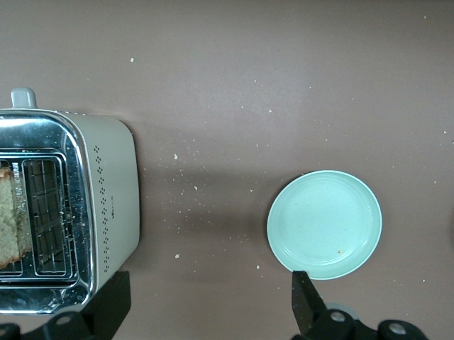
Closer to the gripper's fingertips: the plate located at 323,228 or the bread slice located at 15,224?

bread slice

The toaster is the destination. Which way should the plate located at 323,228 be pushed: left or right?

left

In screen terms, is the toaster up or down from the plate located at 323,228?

up

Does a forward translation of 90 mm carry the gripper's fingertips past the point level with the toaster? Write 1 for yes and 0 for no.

0

